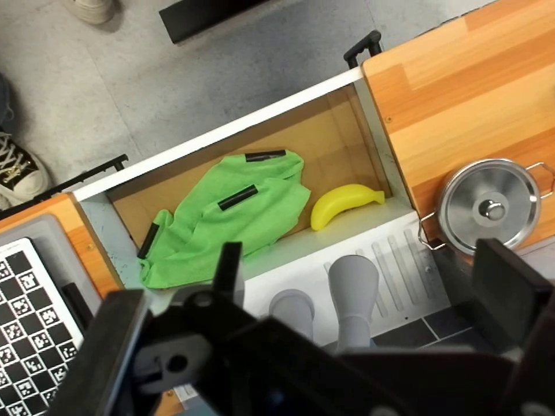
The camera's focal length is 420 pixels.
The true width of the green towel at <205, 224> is 0.11 m.
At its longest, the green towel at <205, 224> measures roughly 0.25 m.
